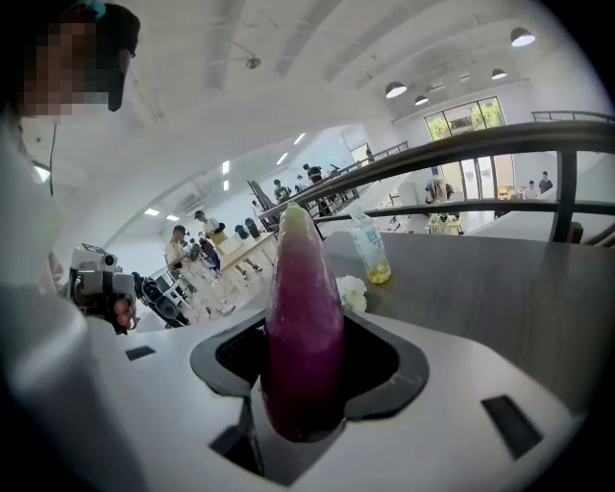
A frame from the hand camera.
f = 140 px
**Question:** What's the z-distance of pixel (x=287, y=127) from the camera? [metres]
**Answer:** About 2.66 meters

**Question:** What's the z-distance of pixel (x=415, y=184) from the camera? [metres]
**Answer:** About 5.25 meters

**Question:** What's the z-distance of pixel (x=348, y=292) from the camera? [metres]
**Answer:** About 0.31 meters

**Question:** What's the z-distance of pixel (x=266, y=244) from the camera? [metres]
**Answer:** About 1.87 meters

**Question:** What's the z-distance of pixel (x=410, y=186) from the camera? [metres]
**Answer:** About 5.37 meters

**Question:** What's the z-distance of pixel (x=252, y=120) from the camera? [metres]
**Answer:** About 2.24 meters

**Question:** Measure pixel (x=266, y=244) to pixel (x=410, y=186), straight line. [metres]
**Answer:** About 6.64 meters

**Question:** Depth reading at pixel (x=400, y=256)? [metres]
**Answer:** About 0.41 meters

